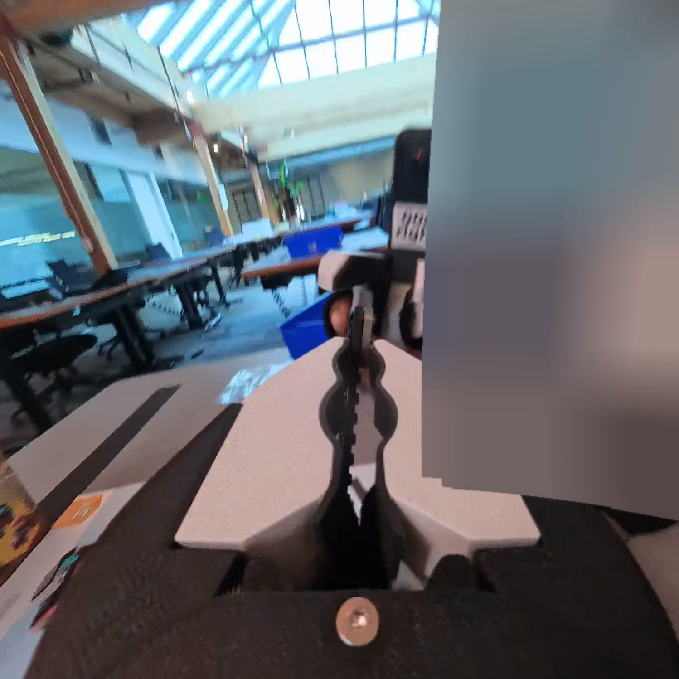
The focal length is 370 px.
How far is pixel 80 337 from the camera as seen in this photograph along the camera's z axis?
277.7 cm

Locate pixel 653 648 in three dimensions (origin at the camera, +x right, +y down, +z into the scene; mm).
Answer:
(43, 43, 43)

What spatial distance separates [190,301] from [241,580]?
449.0 cm

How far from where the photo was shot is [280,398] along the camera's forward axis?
0.096 metres

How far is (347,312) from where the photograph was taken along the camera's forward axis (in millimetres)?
204

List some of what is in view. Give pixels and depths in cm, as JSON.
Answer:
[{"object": "white table", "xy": [115, 415], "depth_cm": 60.9}]

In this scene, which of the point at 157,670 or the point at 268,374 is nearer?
the point at 157,670

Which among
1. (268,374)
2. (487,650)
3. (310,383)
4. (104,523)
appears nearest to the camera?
(487,650)

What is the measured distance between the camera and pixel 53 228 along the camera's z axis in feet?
17.361

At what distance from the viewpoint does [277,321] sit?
156.04 inches

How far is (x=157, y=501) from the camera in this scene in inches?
2.74

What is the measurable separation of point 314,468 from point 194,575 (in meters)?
0.028

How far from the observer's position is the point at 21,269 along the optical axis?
16.393 feet

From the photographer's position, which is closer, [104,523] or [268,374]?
[104,523]

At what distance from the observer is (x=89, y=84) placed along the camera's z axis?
5526 mm

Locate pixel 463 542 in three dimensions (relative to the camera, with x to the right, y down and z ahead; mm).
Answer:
(21, 36, 59)

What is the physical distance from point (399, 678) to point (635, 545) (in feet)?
0.888

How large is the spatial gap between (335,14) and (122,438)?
261.00 inches
